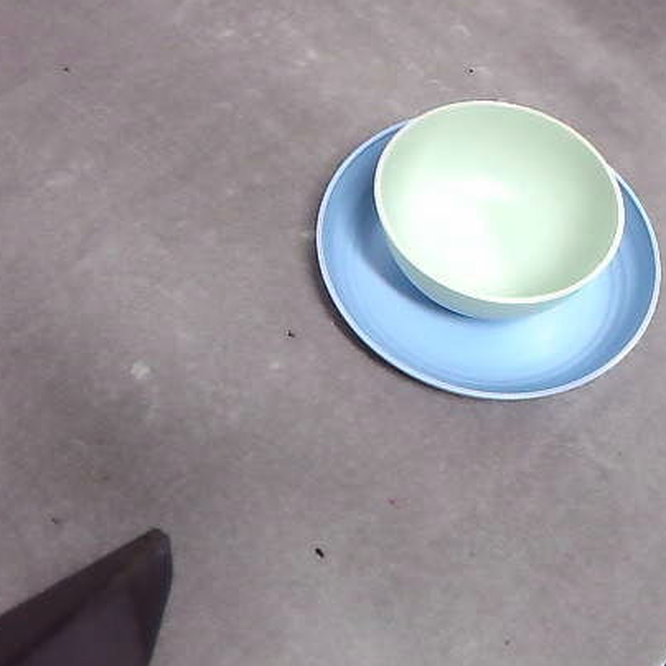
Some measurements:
| Euclidean distance to the plate at pixel x=440, y=342 from fingertips | 302 mm |
| Euclidean distance to the bowl at pixel x=500, y=210 from fingertips | 368 mm |
